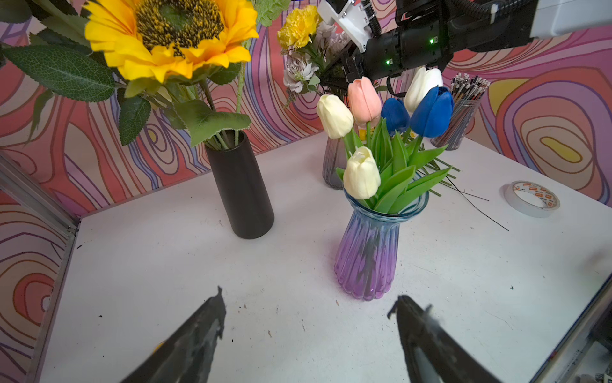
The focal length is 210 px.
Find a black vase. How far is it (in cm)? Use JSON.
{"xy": [236, 173], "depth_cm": 36.6}
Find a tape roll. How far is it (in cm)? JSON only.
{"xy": [540, 212], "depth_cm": 46.8}
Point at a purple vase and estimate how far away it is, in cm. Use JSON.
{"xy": [366, 256], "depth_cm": 30.5}
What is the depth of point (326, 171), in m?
0.57
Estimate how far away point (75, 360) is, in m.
0.34
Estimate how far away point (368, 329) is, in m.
0.34
